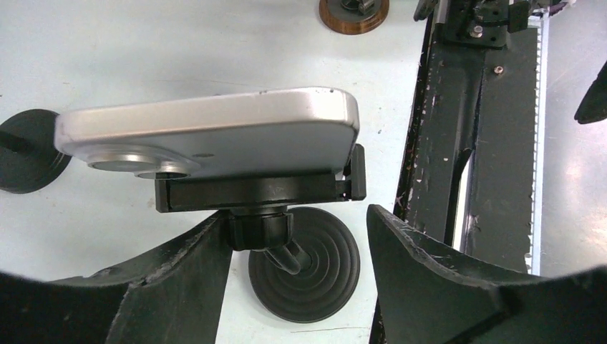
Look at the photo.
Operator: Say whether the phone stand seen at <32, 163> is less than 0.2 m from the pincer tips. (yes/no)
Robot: no
